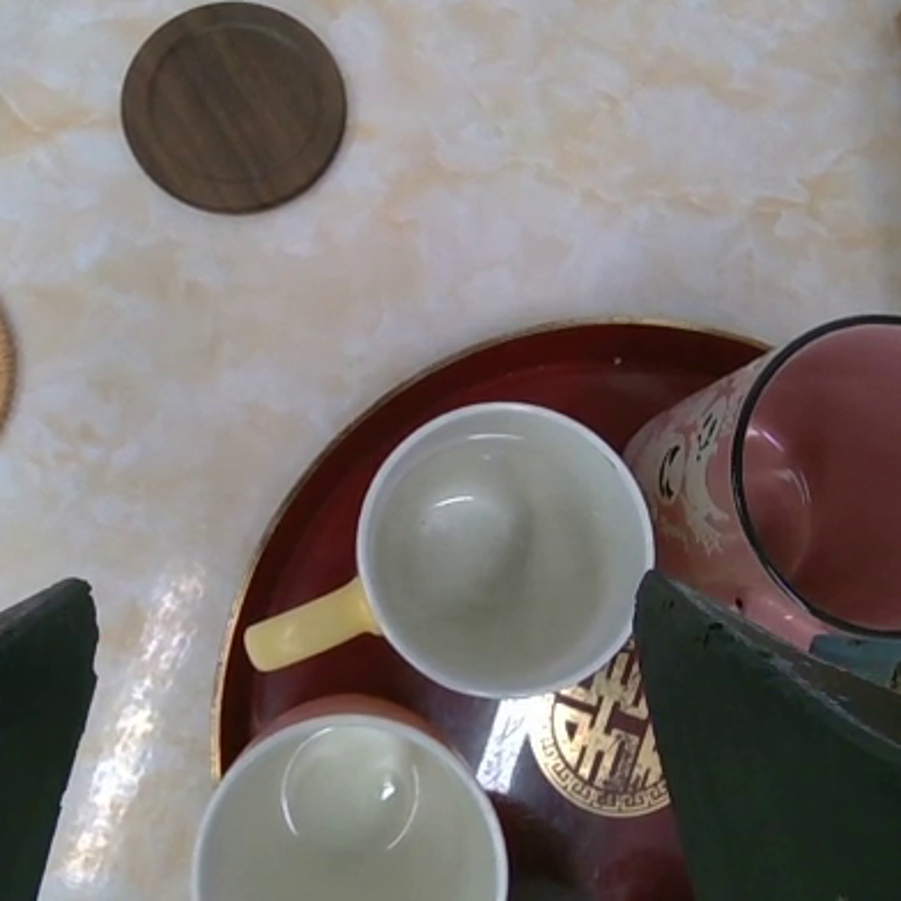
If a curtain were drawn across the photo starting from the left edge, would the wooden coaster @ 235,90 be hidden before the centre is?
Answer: yes
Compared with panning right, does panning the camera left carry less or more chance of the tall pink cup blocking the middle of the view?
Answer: less
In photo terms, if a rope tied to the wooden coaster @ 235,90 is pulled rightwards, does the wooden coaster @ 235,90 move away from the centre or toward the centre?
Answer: toward the centre
